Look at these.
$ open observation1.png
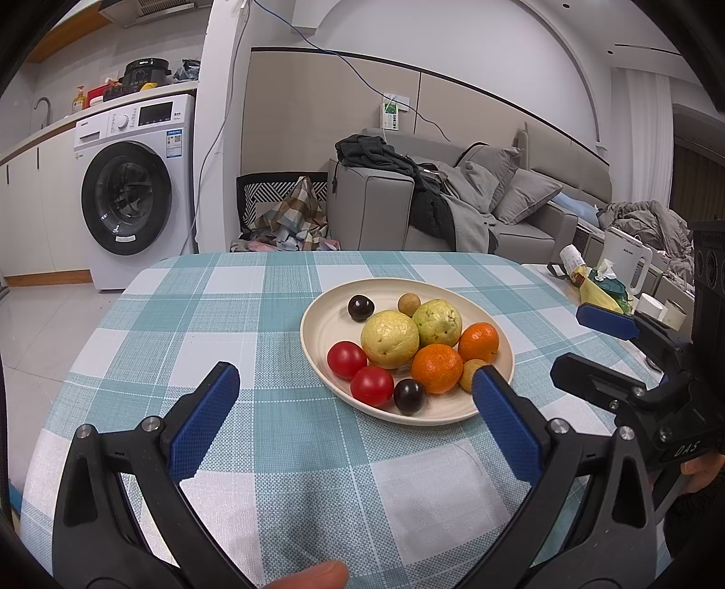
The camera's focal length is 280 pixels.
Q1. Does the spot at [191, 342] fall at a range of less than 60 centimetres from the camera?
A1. yes

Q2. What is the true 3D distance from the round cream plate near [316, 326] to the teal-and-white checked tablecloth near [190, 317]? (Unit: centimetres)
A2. 14.3 centimetres

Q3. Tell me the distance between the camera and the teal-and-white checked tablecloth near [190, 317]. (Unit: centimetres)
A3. 26.3 centimetres

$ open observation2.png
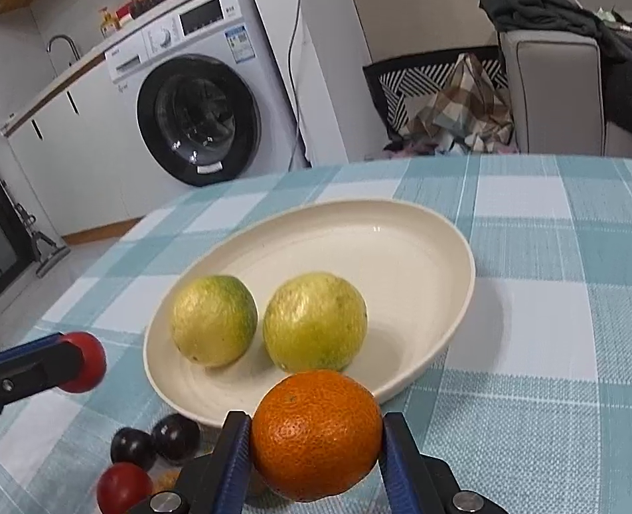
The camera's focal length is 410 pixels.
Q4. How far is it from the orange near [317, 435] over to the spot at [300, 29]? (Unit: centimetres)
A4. 116.7 centimetres

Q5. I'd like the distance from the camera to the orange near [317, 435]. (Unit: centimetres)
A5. 9.4 centimetres

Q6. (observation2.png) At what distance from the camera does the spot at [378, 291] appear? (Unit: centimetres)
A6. 23.9 centimetres

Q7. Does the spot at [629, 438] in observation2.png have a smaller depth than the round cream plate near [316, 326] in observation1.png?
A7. yes

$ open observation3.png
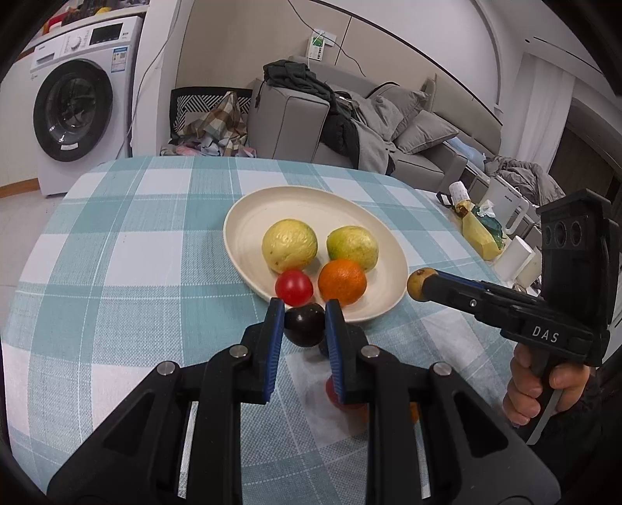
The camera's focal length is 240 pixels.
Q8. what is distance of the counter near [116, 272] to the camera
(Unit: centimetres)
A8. 16.7 centimetres

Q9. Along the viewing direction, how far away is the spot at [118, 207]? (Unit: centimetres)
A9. 22.5 centimetres

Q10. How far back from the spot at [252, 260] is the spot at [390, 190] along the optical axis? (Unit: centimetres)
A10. 25.0 centimetres

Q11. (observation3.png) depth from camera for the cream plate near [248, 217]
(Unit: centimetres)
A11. 25.8 centimetres

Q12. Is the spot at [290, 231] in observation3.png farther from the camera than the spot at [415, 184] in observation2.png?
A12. no

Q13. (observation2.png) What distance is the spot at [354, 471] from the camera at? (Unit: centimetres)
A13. 9.5 centimetres

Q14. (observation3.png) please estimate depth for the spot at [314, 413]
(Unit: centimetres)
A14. 13.5 centimetres

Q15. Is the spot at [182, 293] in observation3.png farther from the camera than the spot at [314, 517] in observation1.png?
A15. yes

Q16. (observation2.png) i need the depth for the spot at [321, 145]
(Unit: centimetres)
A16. 123.9 centimetres

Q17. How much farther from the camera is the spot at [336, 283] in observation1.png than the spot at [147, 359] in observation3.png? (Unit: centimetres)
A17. 23.5 centimetres

